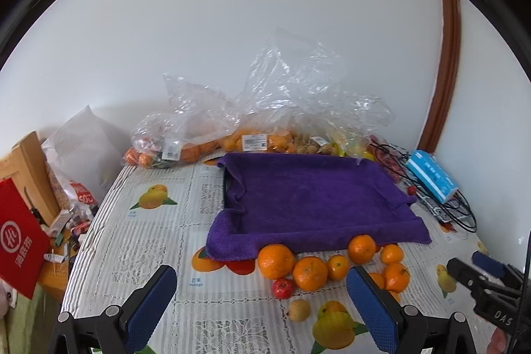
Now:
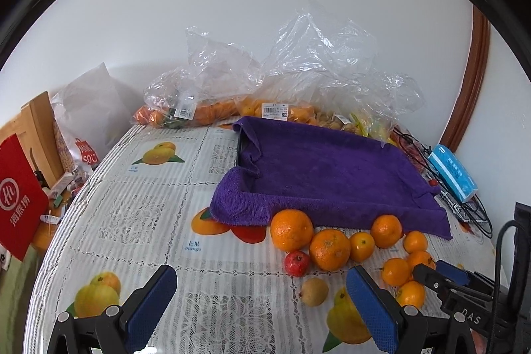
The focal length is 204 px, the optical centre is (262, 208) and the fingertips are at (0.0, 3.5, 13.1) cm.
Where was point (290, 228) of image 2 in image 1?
[273, 262]
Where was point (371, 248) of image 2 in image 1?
[346, 268]
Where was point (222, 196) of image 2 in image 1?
[214, 238]
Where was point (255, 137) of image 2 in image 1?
[238, 173]
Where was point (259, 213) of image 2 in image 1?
[248, 249]
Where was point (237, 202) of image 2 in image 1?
[228, 243]
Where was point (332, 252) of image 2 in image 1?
[310, 277]
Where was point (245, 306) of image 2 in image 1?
[244, 327]
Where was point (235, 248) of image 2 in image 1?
[230, 280]
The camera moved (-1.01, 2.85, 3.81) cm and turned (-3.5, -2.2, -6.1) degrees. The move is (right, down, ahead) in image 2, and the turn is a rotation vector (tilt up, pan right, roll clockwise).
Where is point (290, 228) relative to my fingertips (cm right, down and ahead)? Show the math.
Same point in image 1: (273, 262)
Lens distortion: too large to triangulate
Depth by eye ≈ 18.2 cm
Right of the camera = (x - centre x) · depth / focal length = (290 - 262) · 18.2 / 204 = 2.5 cm
Down from the camera = (y - centre y) · depth / focal length = (228 - 208) · 18.2 / 204 = 1.8 cm
From the fingertips = (right, down, depth) - fingertips = (2.5, 1.8, 18.2) - (0.0, 3.5, 13.1) = (2.5, -1.7, 5.1) cm
If I closed now, would that point be between the fingertips? no
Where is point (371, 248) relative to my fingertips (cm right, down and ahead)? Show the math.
Same point in image 1: (346, 268)
Lens distortion: too large to triangulate
Depth by eye ≈ 18.4 cm
Right of the camera ≈ 11.1 cm
Down from the camera ≈ 4.1 cm
From the fingertips = (right, down, depth) - fingertips = (11.1, 4.1, 18.4) - (0.0, 3.5, 13.1) = (11.1, 0.6, 5.3) cm
If I closed now, would that point be between the fingertips? no
